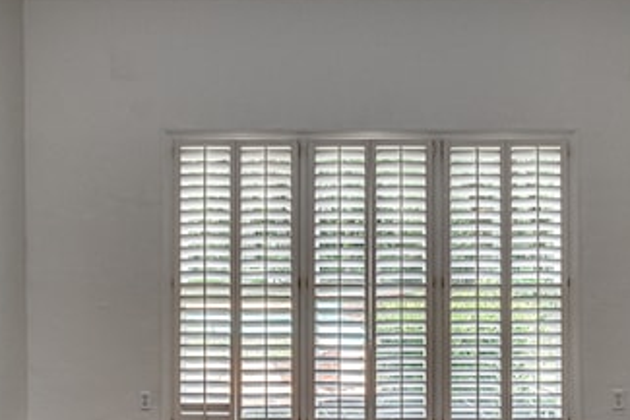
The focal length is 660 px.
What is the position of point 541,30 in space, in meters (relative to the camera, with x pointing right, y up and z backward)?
(1.37, 1.09, -3.88)

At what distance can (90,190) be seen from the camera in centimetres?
411

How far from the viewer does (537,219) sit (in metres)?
3.79

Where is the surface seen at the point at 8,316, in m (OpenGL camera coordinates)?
(-1.75, -0.62, -3.93)

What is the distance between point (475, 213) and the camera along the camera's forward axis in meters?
3.82

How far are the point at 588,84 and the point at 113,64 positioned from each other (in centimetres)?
287

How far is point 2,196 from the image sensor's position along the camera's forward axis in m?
3.92

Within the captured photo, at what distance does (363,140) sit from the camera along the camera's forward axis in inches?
155

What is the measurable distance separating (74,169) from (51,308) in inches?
33.7

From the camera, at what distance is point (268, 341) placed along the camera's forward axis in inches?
154

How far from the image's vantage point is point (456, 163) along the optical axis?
3.85 metres

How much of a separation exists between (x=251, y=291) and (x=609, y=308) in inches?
84.8

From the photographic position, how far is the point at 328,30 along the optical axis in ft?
13.1

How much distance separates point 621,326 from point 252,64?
107 inches

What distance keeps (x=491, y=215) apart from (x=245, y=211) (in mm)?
1466

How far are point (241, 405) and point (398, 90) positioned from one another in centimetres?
211

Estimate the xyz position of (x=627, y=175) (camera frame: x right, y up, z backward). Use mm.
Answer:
(1884, 212, -3805)

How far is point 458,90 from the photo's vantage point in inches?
154
